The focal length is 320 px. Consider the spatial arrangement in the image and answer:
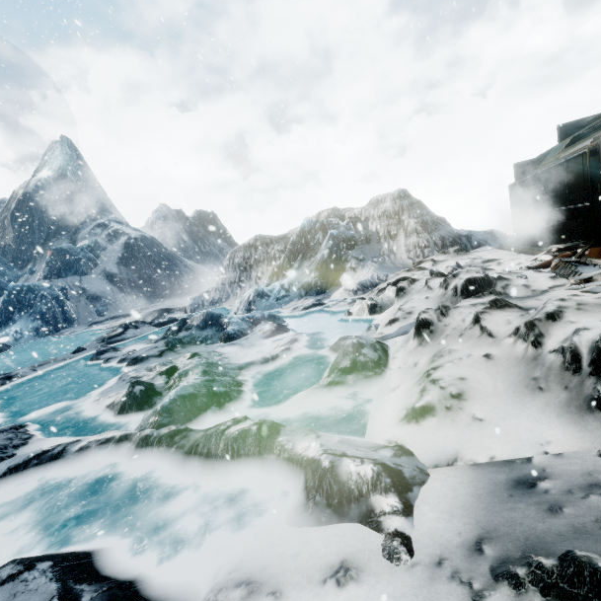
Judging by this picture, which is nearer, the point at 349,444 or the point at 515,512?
the point at 515,512

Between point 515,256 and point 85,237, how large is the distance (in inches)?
2193

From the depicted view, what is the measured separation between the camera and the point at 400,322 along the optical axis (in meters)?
8.68

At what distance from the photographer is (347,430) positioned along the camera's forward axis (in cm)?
507

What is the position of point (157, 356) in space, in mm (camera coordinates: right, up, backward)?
(-5177, -2045, -11508)

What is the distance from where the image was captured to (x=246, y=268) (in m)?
27.1

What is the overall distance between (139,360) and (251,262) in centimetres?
1638

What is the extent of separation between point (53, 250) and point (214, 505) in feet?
160

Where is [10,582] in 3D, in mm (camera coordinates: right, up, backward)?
(-2600, -2533, -2849)

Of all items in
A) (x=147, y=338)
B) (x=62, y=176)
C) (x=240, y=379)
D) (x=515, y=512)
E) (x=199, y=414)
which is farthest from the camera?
(x=62, y=176)

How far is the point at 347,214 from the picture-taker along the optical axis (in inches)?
1010

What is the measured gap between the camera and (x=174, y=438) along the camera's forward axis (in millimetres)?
5328

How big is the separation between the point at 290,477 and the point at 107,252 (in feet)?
169

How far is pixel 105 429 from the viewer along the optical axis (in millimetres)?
7060

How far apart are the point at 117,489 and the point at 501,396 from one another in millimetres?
5625

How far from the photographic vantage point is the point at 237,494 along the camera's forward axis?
13.4 feet

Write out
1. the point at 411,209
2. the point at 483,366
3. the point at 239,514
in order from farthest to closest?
the point at 411,209
the point at 483,366
the point at 239,514

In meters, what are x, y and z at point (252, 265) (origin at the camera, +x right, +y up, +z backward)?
(-4.09, 2.91, -26.89)

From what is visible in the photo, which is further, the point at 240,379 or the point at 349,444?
the point at 240,379

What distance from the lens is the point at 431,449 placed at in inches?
144

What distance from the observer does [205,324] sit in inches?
514

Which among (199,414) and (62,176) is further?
(62,176)

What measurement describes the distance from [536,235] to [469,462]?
41.9 feet
